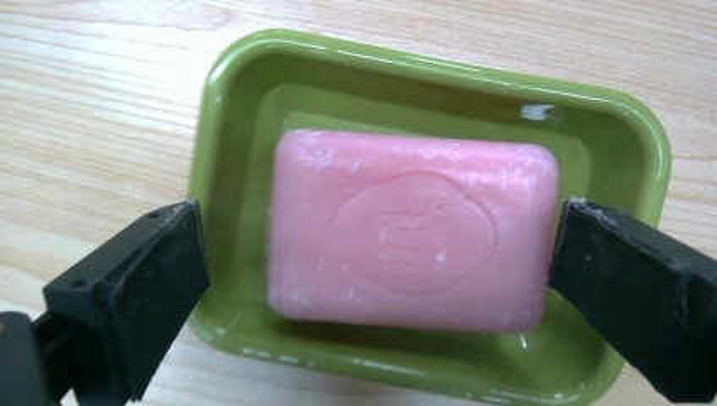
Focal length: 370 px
In camera coordinates, point column 273, row 354 has a depth of 0.101 m.
The camera is separated from point column 567, row 383 by 0.103 m.
distance from point column 716, row 219 to point column 273, row 354 is roughly 0.160 m
Relative to the camera, point column 597, row 389 sits at a depth of 0.101 m.
